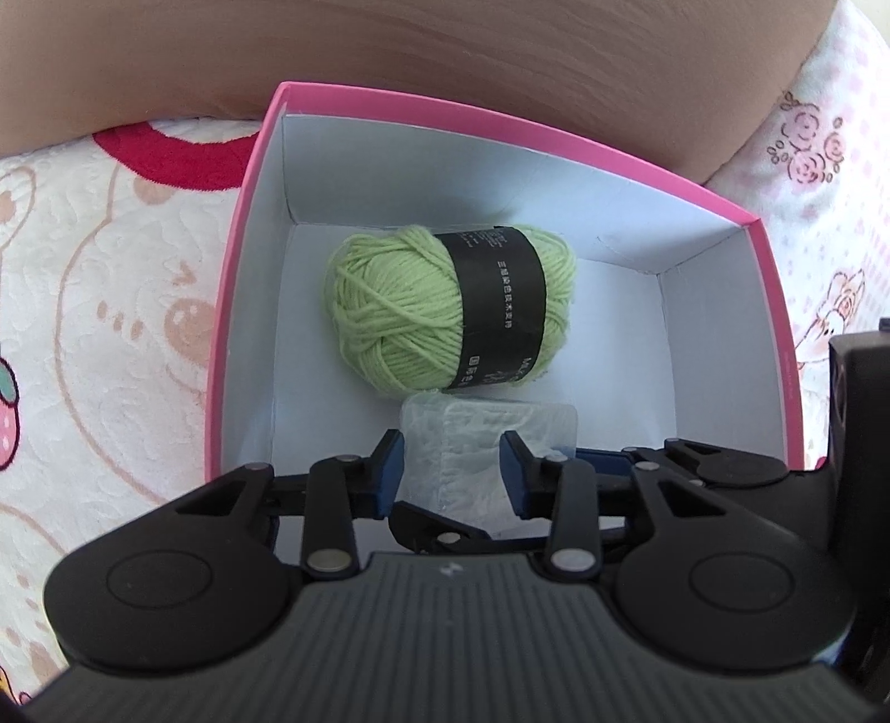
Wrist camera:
the green yarn ball at column 389, row 311 span: 113 mm
dist the brown cardboard panel at column 445, row 50 to the pink box at column 233, row 251: 161 mm
required jaw opening for the green yarn ball at column 389, row 311: 69 mm
depth to the brown cardboard panel at column 445, row 50: 182 mm
